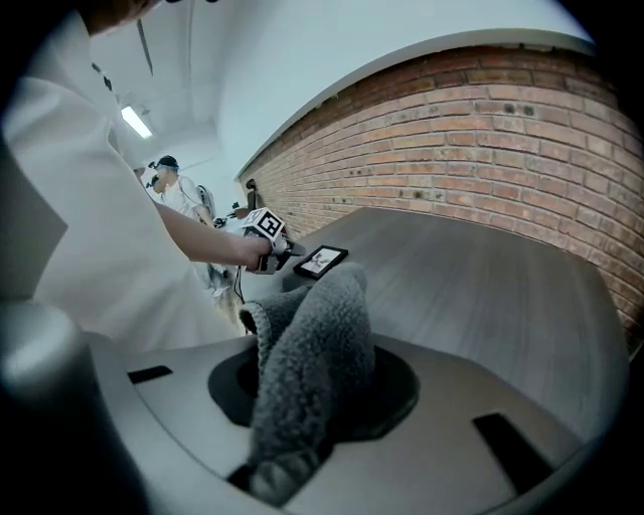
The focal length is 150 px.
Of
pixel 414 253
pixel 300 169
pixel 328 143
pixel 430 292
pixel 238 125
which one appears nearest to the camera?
pixel 430 292

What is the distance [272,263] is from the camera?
387 millimetres

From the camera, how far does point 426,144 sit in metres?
0.47

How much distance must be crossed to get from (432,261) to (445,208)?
0.37m

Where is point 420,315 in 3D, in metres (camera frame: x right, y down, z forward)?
(0.196, 0.120, 0.255)

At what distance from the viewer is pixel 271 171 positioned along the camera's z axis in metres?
1.72

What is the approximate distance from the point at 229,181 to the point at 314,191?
10.321 feet

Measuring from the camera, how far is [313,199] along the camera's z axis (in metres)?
1.32

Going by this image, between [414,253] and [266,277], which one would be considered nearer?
[414,253]

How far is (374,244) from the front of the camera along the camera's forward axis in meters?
0.51

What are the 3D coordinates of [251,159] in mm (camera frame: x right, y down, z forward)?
(-942, -1306, 1797)

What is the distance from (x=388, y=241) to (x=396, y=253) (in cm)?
8.3

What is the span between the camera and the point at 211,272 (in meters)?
1.65

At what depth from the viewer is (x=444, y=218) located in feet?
1.81

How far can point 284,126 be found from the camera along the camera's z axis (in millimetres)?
959

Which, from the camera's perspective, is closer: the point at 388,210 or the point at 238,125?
the point at 388,210

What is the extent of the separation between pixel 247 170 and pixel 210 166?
1351mm
